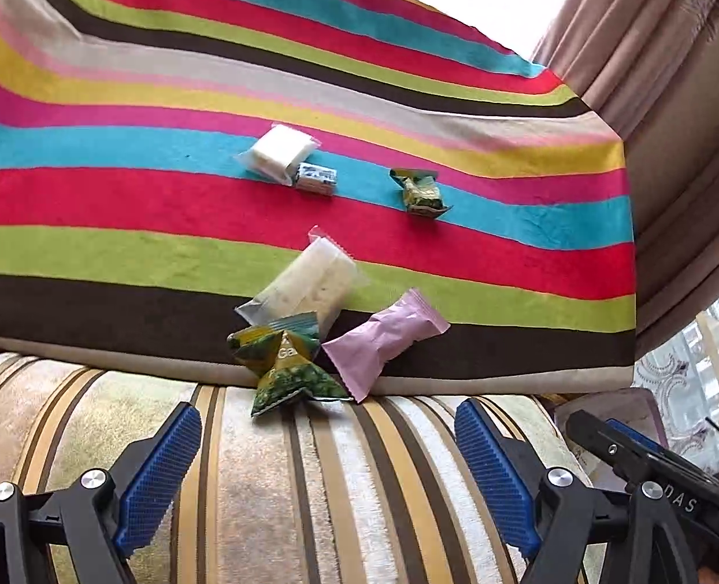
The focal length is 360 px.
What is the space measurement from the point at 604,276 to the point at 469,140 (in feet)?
0.846

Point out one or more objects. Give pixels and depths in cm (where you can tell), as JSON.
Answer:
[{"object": "striped plush cushion", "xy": [271, 532], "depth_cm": 10.0}, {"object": "striped cloth", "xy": [97, 249], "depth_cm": 18.3}, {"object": "white packet", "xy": [281, 148], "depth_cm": 27.4}, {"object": "green triangular packet", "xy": [288, 371], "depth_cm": 15.3}, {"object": "clear packet", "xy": [306, 287]}, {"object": "pink packet", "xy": [384, 343], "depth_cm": 20.1}]

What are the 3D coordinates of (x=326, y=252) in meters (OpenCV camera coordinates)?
(-0.020, -0.024, 0.218)

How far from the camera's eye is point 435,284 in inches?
10.94

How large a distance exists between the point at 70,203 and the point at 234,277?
145 mm

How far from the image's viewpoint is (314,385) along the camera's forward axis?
158 millimetres

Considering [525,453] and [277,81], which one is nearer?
[525,453]

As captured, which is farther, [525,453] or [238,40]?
[238,40]

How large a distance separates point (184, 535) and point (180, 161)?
26.5 centimetres

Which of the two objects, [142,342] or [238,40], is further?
[238,40]

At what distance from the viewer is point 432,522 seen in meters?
0.120

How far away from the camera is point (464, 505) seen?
0.131 metres

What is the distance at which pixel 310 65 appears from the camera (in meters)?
0.421

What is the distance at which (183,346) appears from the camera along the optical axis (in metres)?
0.175

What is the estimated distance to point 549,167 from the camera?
1.391 feet

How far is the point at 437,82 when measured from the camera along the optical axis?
501 mm

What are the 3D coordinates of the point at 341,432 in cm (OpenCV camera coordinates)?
(-0.7, 6.4, 15.5)
